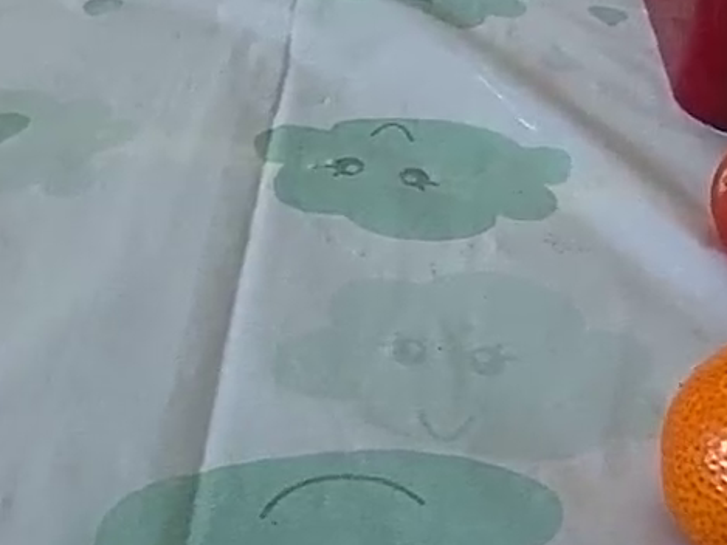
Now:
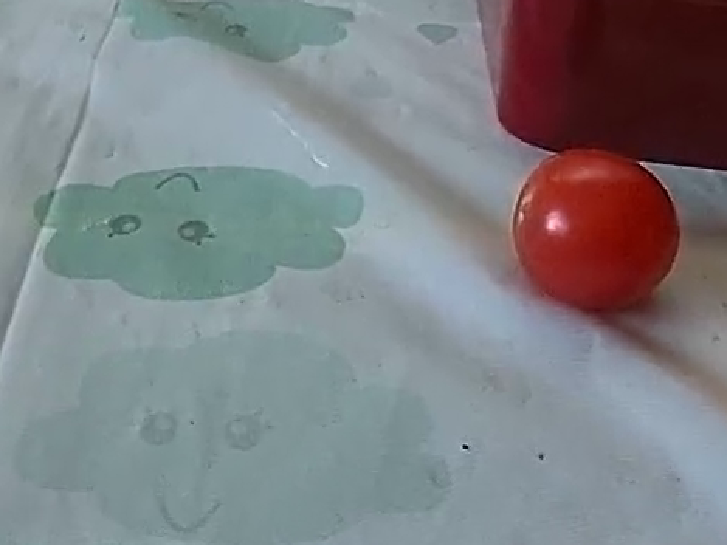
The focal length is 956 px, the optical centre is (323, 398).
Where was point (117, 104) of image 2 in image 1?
[324, 54]
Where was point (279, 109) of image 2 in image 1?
[481, 72]
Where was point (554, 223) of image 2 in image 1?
out of view
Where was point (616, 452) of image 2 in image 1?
out of view
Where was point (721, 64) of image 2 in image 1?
out of view
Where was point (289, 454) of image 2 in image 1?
[531, 383]
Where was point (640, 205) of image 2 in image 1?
out of view
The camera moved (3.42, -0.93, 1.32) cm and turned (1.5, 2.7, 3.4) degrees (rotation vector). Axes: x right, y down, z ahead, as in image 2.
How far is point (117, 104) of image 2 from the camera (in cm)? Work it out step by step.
In image 1: (324, 54)
Lens distortion: too large to triangulate
Depth by eye: about 22.5 cm
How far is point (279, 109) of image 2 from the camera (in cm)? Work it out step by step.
In image 1: (481, 72)
Lens distortion: too large to triangulate
Depth by eye: about 21.7 cm
